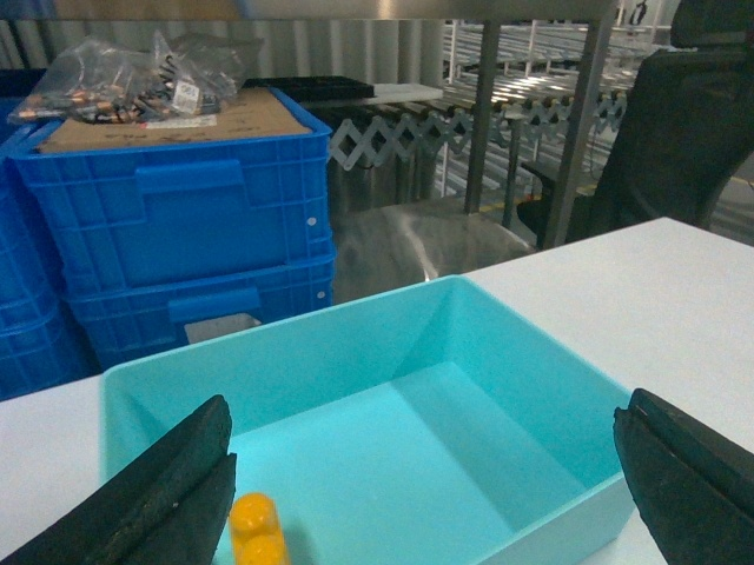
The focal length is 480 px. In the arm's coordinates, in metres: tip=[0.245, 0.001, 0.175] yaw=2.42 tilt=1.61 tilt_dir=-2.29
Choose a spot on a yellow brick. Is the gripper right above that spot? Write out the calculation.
Yellow brick: pixel (257, 530)
Going straight down, the gripper lands: below the picture
Error right in the picture ≈ -0.087 m
Error up in the picture ≈ 0.105 m
Picture right, in the arm's axes = (cos(yaw), sin(yaw)) = (cos(2.42), sin(2.42)) = (-0.751, 0.661)
Picture up, in the arm's axes = (-sin(yaw), cos(yaw)) = (-0.661, -0.751)
Move = error right × picture right + error up × picture up = -0.087 × (-0.751, 0.661) + 0.105 × (-0.661, -0.751) = (-0.004, -0.136) m
New position = tip + move = (0.245, 0.001) + (-0.004, -0.136) = (0.241, -0.135) m
Length of the move = √((-0.004)² + (-0.136)²) = 0.136 m
Lined up (within 0.02 m)? 0.136 ≥ 0.02, so no
